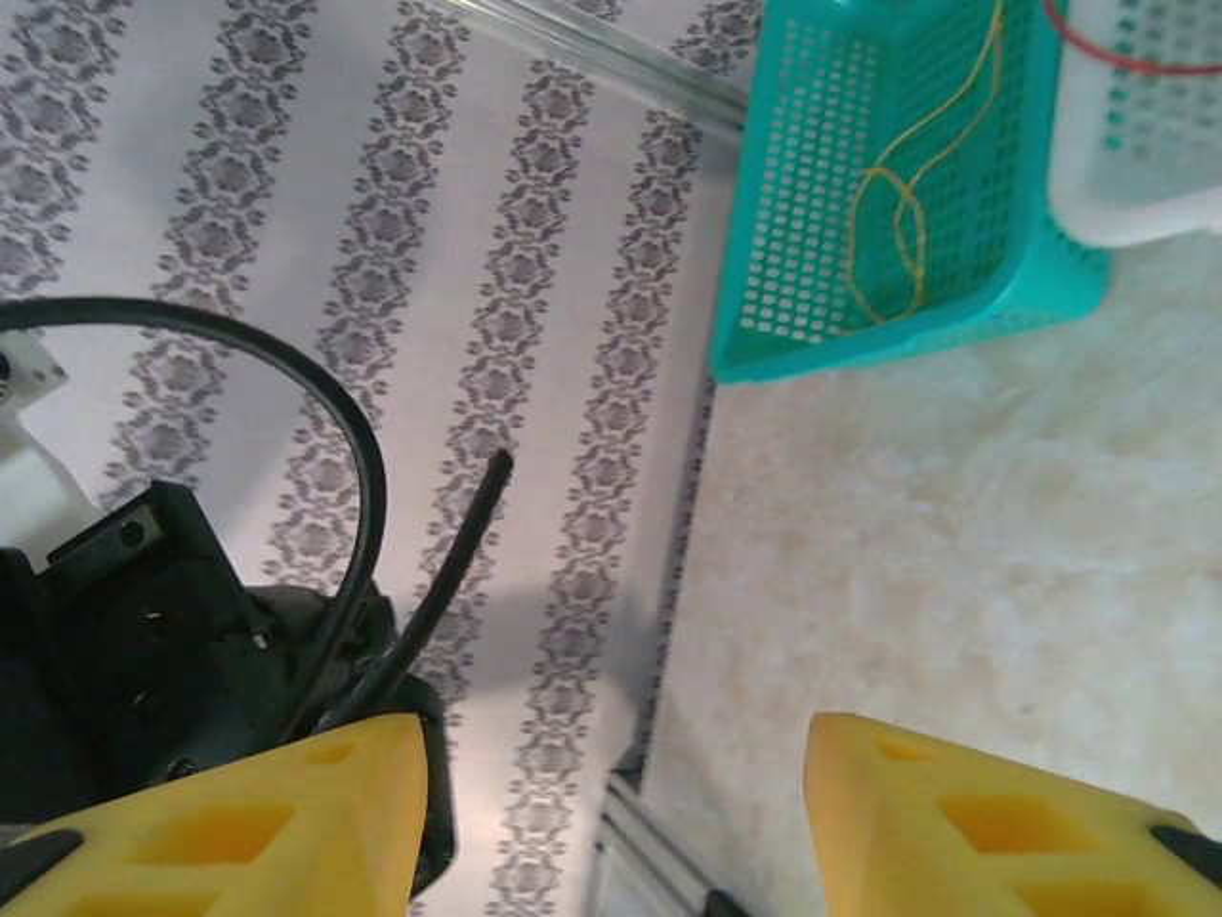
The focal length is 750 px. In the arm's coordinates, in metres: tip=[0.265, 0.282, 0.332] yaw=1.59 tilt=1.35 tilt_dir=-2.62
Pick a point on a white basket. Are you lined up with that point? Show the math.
White basket: pixel (1135, 138)
Where the gripper would land, going straight down: right of the image
Offset right in the image ≈ 0.012 m, ignoring height (the point only appears left of the landing spot because of the viewpoint)
Offset up in the image ≈ 0.260 m
Image right, in the arm's axes = (cos(yaw), sin(yaw)) = (cos(1.59), sin(1.59)) = (-0.019, 1.000)
Image up, in the arm's axes = (-sin(yaw), cos(yaw)) = (-1.000, -0.019)
Move = offset right × image right + offset up × image up = 0.012 × (-0.019, 1.000) + 0.260 × (-1.000, -0.019) = (-0.260, 0.007) m
New position = tip + move = (0.265, 0.282) + (-0.260, 0.007) = (0.005, 0.289) m
Length of the move = √((-0.260)² + 0.007²) = 0.260 m
Lined up (within 0.02 m)? 0.260 ≥ 0.02, so no
